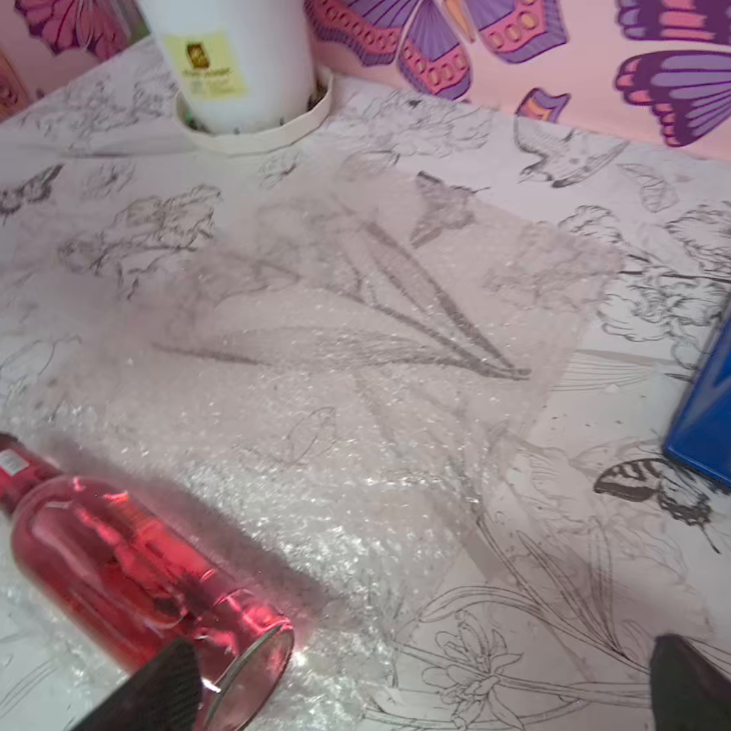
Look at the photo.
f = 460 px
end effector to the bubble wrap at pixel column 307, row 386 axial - 21.8 cm.
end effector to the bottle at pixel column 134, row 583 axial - 8.5 cm.
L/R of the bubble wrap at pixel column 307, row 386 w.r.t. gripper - Left.
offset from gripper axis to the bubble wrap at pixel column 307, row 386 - Left by 8.0 cm, down by 4.0 cm.
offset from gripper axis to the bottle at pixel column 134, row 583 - Left by 12.9 cm, down by 6.9 cm.
